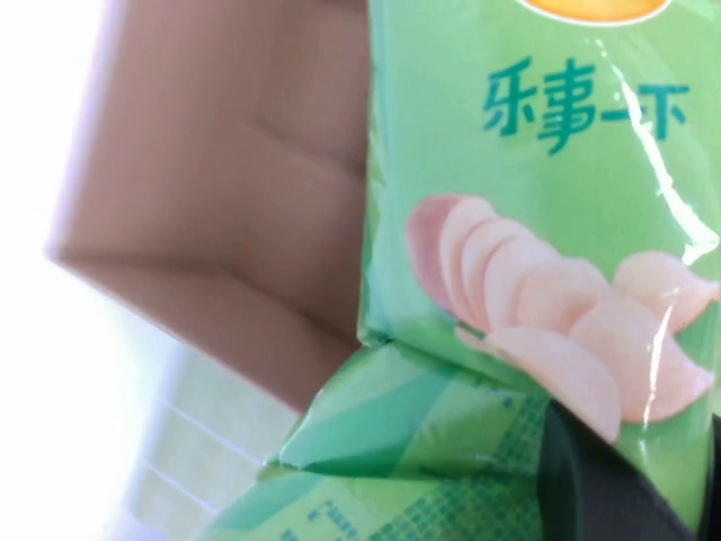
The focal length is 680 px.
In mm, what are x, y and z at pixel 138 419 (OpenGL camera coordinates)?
(-161, -103, -504)

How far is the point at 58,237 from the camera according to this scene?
0.384 meters

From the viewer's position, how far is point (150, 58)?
371 millimetres

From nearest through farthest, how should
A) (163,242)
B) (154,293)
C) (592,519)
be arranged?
(592,519), (154,293), (163,242)

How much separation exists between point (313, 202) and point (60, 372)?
0.631 feet

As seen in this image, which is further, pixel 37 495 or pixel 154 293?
pixel 37 495

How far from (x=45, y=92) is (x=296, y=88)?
16.5 cm

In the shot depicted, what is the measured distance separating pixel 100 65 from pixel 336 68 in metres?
0.149

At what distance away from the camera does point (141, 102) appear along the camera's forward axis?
377 millimetres

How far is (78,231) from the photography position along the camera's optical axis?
38.5 centimetres

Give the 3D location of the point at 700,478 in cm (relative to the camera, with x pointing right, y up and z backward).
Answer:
(4.8, -2.8, -9.7)

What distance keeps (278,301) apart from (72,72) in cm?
19.4

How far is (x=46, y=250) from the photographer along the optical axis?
382mm

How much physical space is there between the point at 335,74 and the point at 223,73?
7.3 centimetres

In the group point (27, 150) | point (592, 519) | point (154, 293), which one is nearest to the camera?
point (592, 519)

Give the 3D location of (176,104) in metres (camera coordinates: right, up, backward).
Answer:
(-0.104, 0.102, -0.395)

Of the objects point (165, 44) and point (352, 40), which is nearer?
point (165, 44)

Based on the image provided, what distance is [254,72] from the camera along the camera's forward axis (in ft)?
1.429

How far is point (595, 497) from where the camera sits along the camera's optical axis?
81 mm

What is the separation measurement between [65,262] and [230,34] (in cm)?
16.4

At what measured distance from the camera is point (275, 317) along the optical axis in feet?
1.420

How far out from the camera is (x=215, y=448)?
0.526 metres

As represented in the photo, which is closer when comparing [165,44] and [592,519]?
[592,519]
